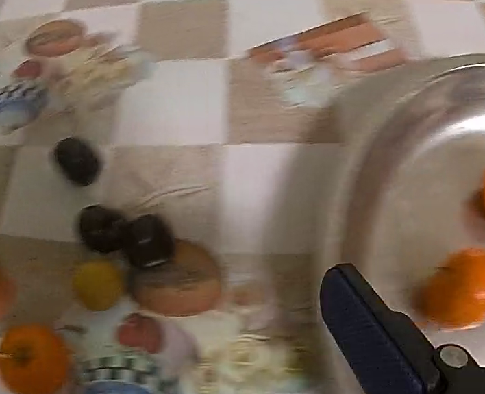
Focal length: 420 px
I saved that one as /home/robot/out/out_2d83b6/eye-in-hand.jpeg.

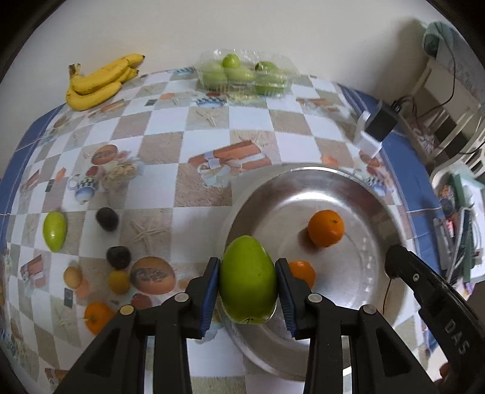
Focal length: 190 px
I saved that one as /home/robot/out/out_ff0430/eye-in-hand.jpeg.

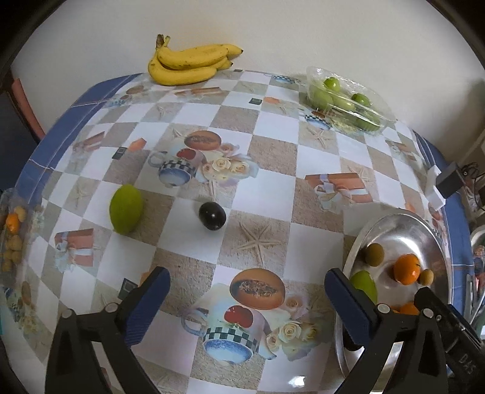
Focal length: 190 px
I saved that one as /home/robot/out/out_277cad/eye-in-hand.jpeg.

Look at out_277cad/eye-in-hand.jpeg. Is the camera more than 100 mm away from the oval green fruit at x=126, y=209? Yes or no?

Yes.

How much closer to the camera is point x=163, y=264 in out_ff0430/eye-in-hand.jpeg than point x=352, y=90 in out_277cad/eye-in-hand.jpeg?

129 mm.

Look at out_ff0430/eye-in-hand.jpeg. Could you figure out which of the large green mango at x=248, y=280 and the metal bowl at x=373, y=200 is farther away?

The metal bowl.

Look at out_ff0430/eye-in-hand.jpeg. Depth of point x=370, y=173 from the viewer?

Approximately 256 mm.

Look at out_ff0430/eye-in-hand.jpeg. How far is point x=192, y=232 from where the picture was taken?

Approximately 191 mm.

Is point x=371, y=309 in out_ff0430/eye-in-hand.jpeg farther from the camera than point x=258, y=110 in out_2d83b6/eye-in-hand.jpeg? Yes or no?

No.

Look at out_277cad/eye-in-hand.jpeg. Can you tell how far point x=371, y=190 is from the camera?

Approximately 227 mm.

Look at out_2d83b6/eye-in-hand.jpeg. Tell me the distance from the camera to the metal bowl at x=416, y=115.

Approximately 212 mm.

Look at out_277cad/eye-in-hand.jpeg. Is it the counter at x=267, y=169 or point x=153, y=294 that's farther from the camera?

The counter at x=267, y=169.

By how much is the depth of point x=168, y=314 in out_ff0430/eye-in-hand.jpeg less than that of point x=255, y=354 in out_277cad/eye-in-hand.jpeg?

76 mm.

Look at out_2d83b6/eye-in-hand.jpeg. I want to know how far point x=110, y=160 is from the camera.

Approximately 236 mm.

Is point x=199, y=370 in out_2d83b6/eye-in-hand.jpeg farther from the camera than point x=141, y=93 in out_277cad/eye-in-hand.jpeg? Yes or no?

No.

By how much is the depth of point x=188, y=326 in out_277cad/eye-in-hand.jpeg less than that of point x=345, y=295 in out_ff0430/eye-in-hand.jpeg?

31 mm.

